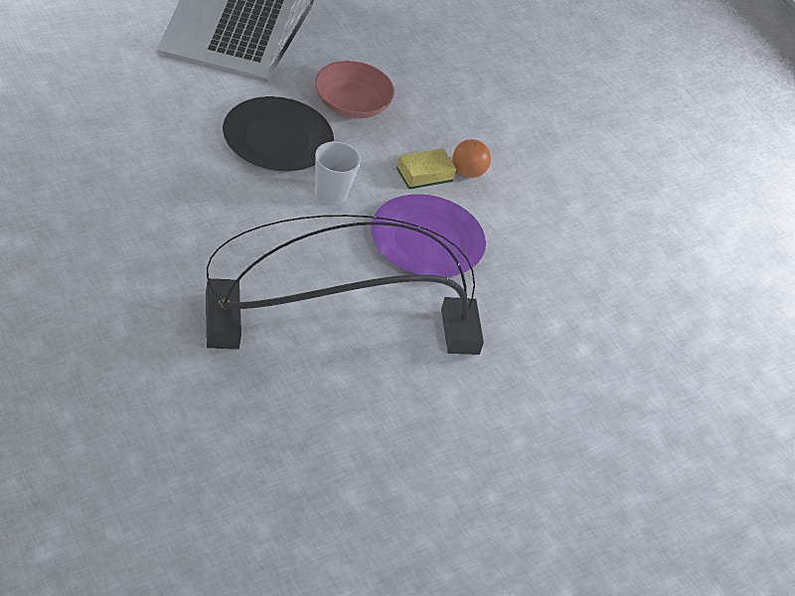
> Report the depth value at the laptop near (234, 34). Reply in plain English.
From the lens, the laptop near (234, 34) is about 3.44 metres away.
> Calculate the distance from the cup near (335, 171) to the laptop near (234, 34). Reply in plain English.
Between the cup near (335, 171) and the laptop near (234, 34), the distance is 0.53 metres.
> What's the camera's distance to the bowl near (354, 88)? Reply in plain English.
The estimated depth of the bowl near (354, 88) from the camera is 3.40 metres.
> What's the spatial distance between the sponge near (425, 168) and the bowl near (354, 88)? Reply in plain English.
The bowl near (354, 88) lies at a distance from the sponge near (425, 168) of about 0.29 metres.
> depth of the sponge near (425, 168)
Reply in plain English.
The sponge near (425, 168) lies at roughly 3.23 metres from the camera.
